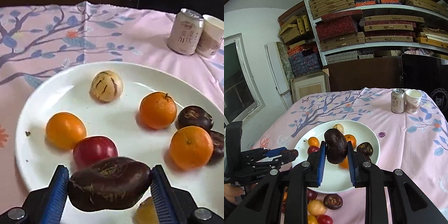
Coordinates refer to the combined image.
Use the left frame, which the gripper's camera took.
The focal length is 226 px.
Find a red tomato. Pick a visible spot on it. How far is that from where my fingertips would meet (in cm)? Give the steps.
Where the fingertips would meet: at (108, 174), depth ≈ 13.1 cm
Red tomato: at (94, 151), depth ≈ 19.6 cm
Forward = object depth − fingertip depth = 19.6 − 13.1 = 6.5 cm
Right of the fingertips ≈ -1.2 cm
Down from the fingertips ≈ -0.4 cm
Straight-line distance = √(forward² + right² + down²) = √(6.5² + (-1.2)² + (-0.4)²) = 6.6 cm
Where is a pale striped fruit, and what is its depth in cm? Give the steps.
Location: (107, 86)
Edge pixels: (91, 95), (120, 78)
Span in the image = √((120 − 91)² + (95 − 78)²) = 34 px
Real span ≈ 4.3 cm
Distance from the camera = focal length × real span ÷ span in the image = 226 × 4.3 ÷ 34 = 28.6 cm
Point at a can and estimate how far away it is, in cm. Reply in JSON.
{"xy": [185, 32], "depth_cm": 42.6}
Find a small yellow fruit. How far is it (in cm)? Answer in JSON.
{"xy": [146, 215], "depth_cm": 17.5}
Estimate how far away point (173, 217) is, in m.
0.079
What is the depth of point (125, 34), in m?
0.471
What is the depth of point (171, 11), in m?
1.101
